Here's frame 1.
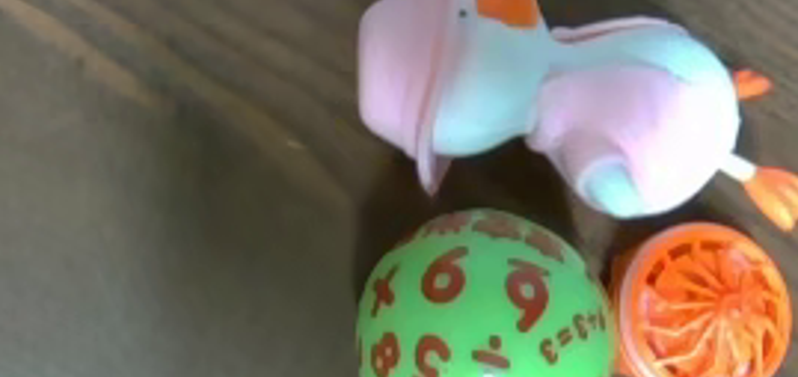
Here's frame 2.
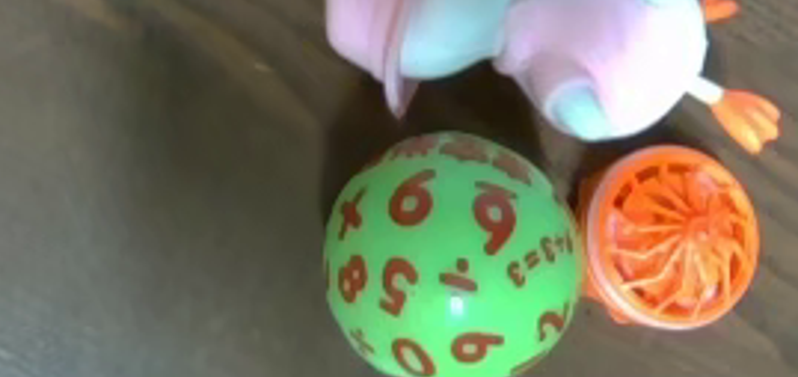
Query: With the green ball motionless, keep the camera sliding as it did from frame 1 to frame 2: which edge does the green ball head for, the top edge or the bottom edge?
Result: The top edge.
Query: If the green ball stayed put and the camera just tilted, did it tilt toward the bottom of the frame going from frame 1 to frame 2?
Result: Yes.
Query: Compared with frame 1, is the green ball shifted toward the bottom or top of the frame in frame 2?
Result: Top.
